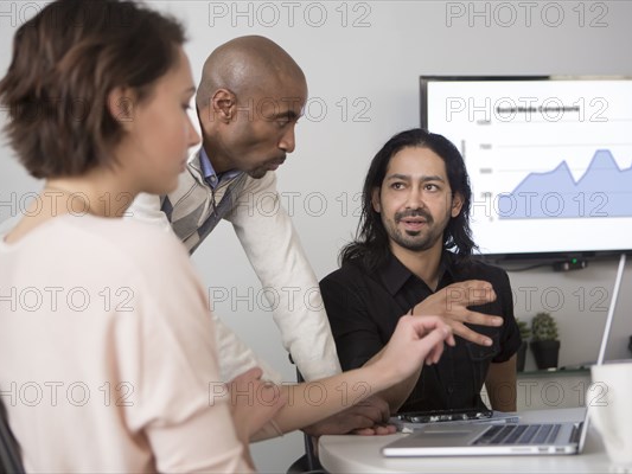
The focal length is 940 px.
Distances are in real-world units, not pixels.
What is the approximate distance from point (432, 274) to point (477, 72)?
1.15m

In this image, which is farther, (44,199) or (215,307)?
(215,307)

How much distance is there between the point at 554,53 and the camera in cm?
350

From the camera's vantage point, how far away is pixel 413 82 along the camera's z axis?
3.36 metres

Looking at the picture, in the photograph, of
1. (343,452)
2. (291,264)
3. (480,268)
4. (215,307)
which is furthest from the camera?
(215,307)

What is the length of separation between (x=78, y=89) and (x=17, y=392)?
12.6 inches

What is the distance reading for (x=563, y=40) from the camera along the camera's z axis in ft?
11.5

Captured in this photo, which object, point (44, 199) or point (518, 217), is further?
point (518, 217)

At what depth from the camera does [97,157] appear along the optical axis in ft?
3.24

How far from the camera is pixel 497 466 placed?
3.73 feet

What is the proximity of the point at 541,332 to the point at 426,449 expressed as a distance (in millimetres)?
2237

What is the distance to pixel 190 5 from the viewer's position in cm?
323

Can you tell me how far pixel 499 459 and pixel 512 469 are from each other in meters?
0.06

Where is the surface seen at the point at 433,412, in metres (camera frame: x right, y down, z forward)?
(0.21, 0.32, 1.71)

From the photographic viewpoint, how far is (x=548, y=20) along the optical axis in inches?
138

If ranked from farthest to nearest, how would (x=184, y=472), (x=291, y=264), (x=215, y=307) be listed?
(x=215, y=307), (x=291, y=264), (x=184, y=472)

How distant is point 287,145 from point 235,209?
23cm

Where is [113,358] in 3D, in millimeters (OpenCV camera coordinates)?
(-191, 115, 887)

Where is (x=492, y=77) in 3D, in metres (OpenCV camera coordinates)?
(0.63, -0.57, 3.32)

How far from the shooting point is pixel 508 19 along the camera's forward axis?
3458mm

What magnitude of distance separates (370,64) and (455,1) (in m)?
0.40

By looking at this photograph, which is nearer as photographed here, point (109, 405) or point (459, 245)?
point (109, 405)

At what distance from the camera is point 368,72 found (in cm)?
334
